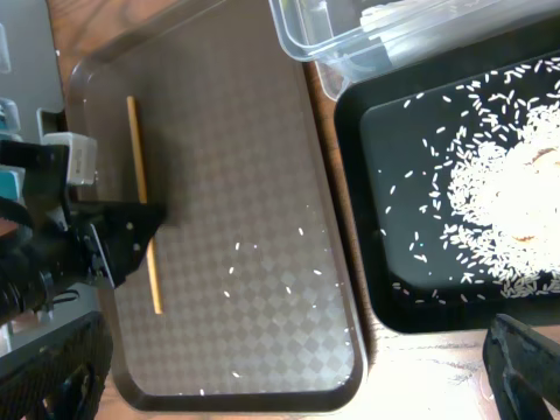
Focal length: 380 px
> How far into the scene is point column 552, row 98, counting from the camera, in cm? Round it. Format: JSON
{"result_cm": 26}
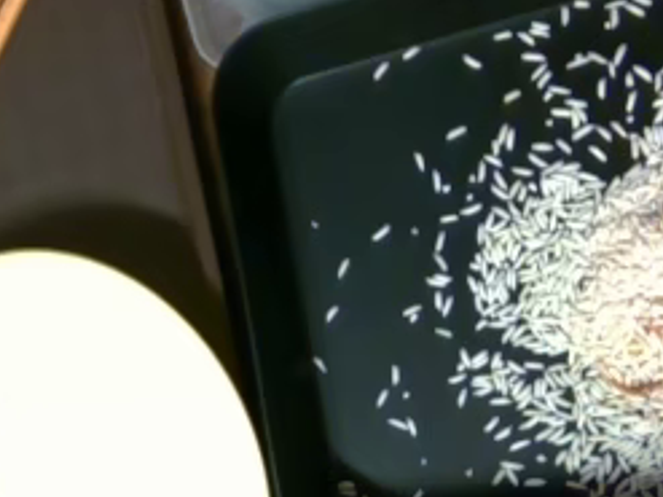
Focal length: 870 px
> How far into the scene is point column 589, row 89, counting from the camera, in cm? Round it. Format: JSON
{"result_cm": 31}
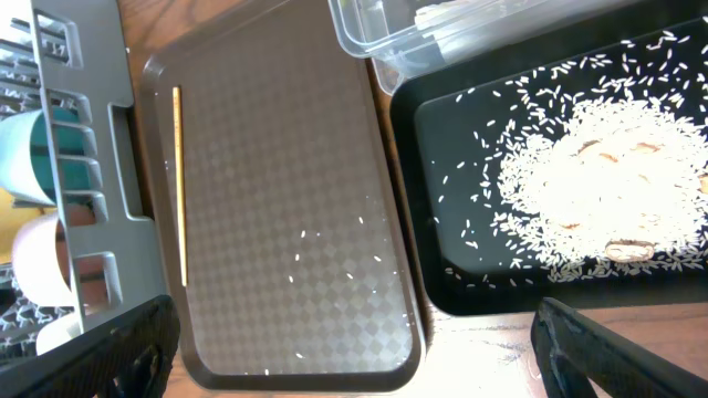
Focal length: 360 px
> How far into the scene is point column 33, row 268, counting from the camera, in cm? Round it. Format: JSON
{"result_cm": 36}
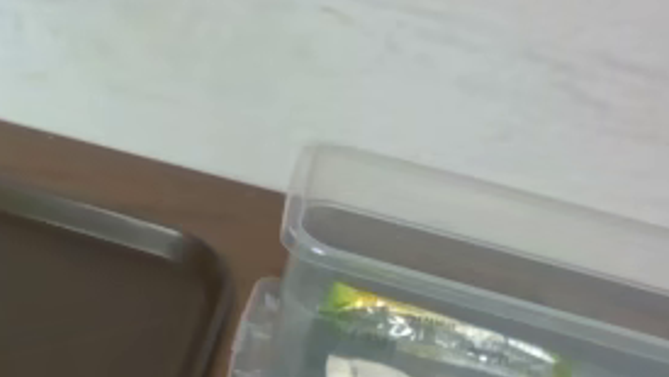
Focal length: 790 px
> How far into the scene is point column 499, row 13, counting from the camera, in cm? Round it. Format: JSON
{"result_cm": 58}
